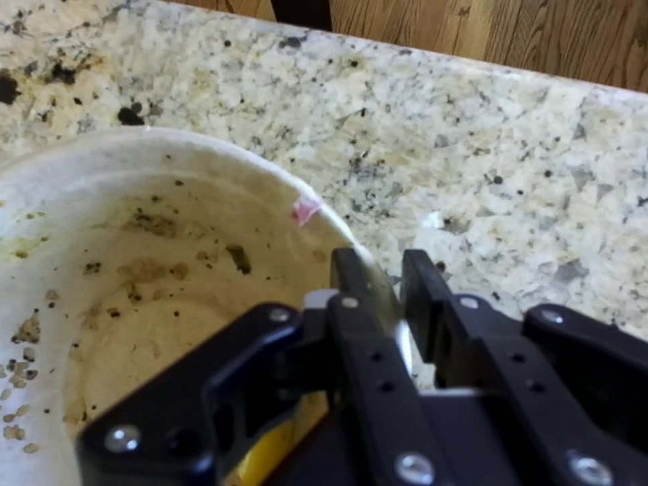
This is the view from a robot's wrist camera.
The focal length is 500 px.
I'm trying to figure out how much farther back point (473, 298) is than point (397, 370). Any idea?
4.4 cm
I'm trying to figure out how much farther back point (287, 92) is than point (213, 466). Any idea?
16.3 cm
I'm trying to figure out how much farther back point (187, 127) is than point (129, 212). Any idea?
6.7 cm
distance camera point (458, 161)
23.8 cm
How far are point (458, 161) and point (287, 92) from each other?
9.1 cm
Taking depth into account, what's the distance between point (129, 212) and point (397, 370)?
13.1 cm
